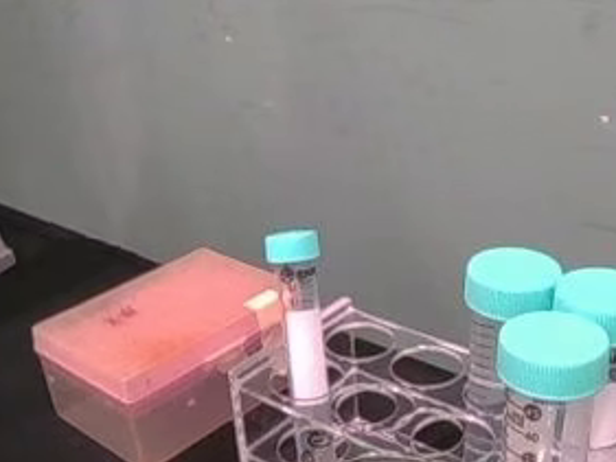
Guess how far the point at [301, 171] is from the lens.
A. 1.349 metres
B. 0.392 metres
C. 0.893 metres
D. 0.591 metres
C.
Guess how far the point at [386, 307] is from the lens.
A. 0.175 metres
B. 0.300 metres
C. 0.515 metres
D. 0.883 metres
D.
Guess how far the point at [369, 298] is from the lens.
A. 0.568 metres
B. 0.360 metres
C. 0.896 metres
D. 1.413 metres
C.
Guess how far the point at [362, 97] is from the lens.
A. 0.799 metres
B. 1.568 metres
A.
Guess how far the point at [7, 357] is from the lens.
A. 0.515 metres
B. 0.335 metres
A.
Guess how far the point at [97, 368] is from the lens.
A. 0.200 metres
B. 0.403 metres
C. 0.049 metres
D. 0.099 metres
B.
